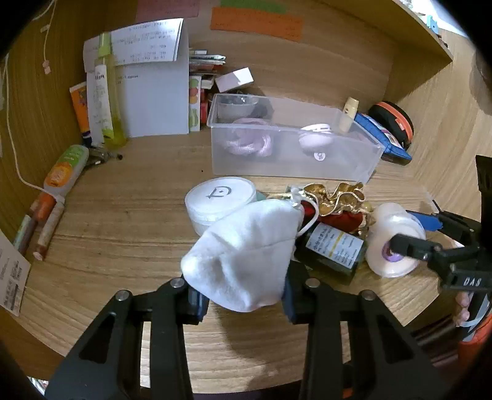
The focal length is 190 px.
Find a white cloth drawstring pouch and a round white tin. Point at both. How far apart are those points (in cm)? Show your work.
White cloth drawstring pouch: pixel (242, 249), depth ≈ 8.2 cm
Round white tin: pixel (220, 198), depth ≈ 15.8 cm
Difference across the image ≈ 3.0 cm
Depth difference = 15.8 − 8.2 = 7.6 cm
Distance = √(difference across the image² + depth difference²) = √(3.0² + 7.6²) = 8.2 cm
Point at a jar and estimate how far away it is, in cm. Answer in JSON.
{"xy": [379, 252], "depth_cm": 13.2}
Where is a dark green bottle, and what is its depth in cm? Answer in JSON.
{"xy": [332, 249], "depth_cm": 13.5}
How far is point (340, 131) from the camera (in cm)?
33.5
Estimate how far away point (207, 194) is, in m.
0.16
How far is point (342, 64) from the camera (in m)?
0.35
